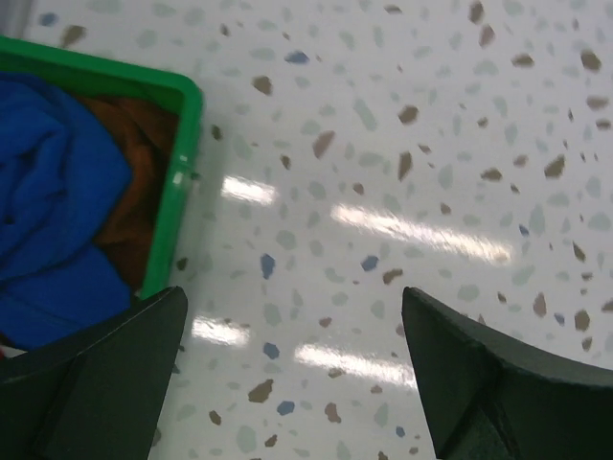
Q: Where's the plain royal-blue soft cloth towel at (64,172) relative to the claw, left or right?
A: Left.
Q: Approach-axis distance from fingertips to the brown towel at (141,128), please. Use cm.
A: Roughly 17.9 cm.
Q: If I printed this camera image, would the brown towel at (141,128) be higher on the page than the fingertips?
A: Yes.
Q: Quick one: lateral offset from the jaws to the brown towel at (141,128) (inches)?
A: 5.0 in to the left.
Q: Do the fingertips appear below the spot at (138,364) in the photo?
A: No.
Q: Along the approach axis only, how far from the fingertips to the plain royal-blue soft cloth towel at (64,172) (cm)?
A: Roughly 12.0 cm.
